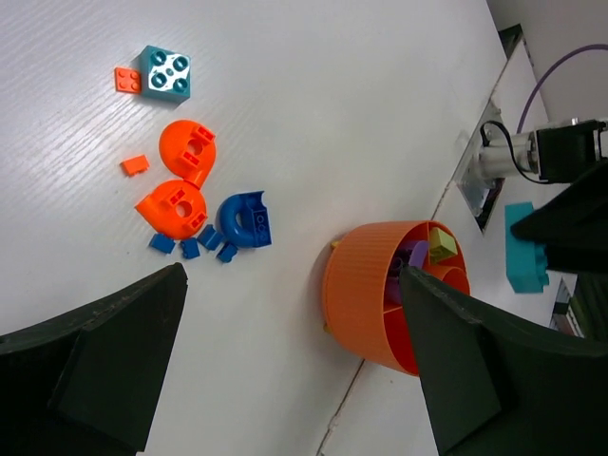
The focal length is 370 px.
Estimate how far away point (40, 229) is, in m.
0.24
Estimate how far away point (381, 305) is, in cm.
30.3
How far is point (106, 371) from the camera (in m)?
0.09
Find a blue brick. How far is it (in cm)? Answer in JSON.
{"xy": [526, 258], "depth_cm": 26.6}
